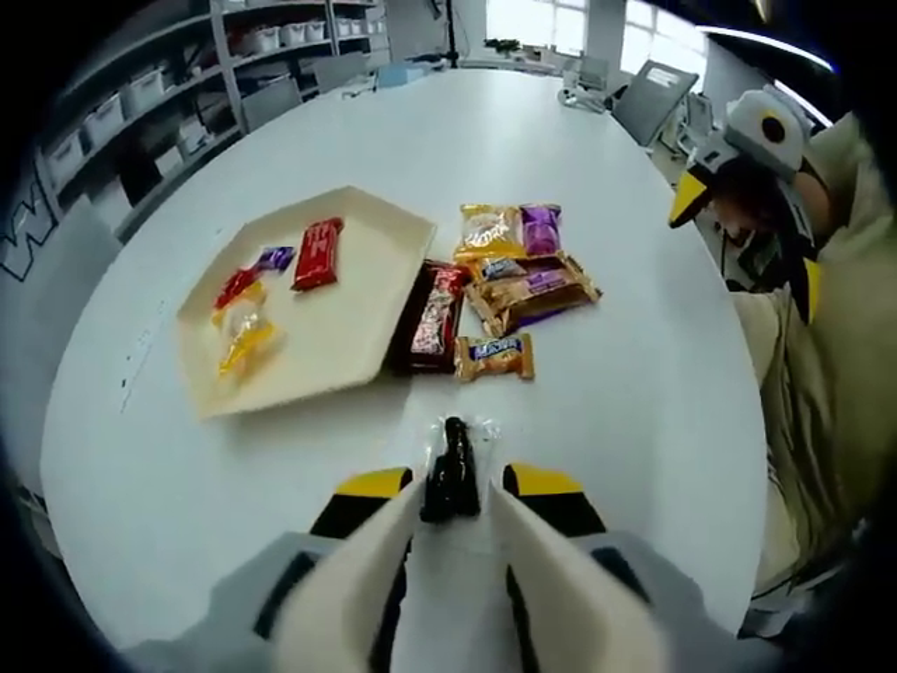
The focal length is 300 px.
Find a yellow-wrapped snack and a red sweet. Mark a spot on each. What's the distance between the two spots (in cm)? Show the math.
Yellow-wrapped snack: pixel (491, 234), depth ≈ 20.5 cm
Red sweet: pixel (316, 267), depth ≈ 19.1 cm
Gap in the image plane ≈ 12.7 cm
Depth gap = 20.5 − 19.1 = 1.4 cm
Total distance = √(gap in the image plane² + depth gap²) = √(12.7² + 1.4²) = 12.8 cm
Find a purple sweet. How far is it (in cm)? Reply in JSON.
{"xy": [540, 218], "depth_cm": 21.8}
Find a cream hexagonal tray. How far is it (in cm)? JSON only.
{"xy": [338, 325], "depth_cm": 17.7}
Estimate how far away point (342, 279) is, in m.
0.200
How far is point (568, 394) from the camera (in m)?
0.154
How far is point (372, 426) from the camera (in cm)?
14.8
